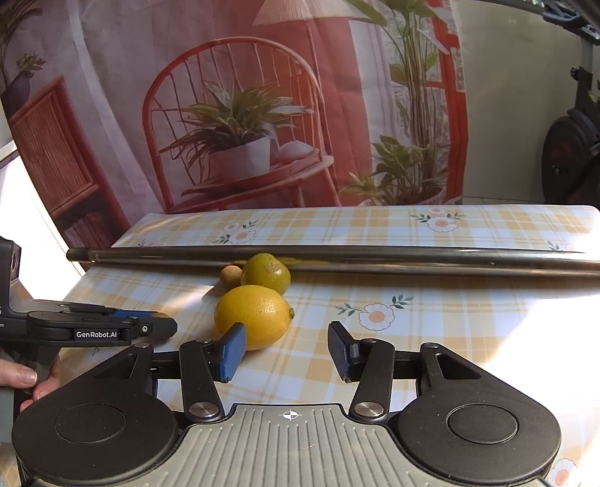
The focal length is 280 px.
**What depth does the camera see the spot at [266, 155] at? A rough figure will do. Write numbers in words.**
Sixty-one centimetres

**i need the depth for the spot at [444, 159]
A rough figure will do. Write numbers in words.**
Seventy-three centimetres

**Given the spot at [348, 311] and the spot at [146, 150], return the one farther from the camera.**
The spot at [146, 150]

**Distance of the spot at [498, 192] from camera < 180 centimetres?**
Yes

**How far is the spot at [229, 92] from where the picture was taken? A rough figure will do. Write numbers in words.**
Fifty-one centimetres

**Is the spot at [169, 267] less than 24 centimetres out from the lens?**
No

**How far would I have to move to get from the spot at [348, 311] to the spot at [229, 92] in a straight line? A rough figure will do. Write numbers in words.**
Fifty-two centimetres

**how far away is the spot at [498, 192] from the spot at [169, 267]
A rough figure will do. Write numbers in words.**
One hundred thirty-five centimetres

